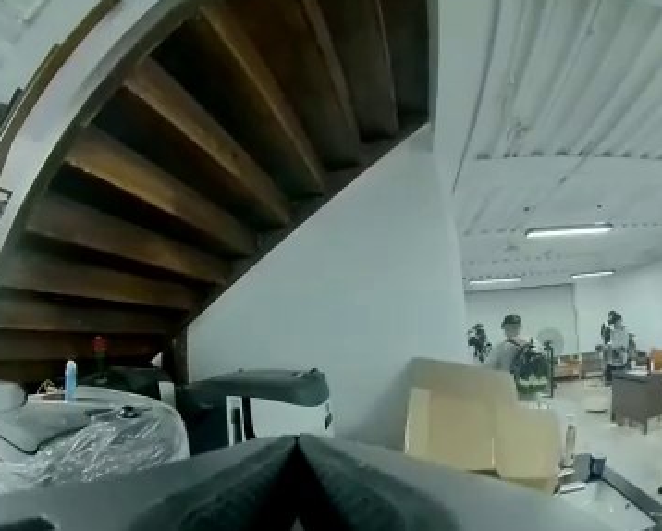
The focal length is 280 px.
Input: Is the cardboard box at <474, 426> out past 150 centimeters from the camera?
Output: Nope
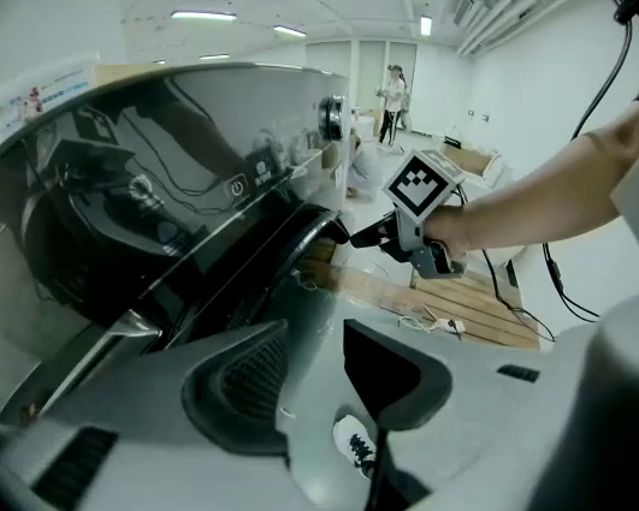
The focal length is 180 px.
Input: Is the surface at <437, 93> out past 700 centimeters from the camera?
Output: Nope
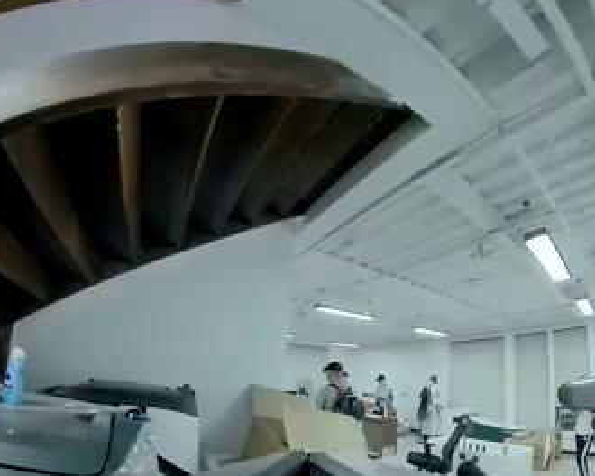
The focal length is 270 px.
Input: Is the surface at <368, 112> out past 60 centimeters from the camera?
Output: Yep
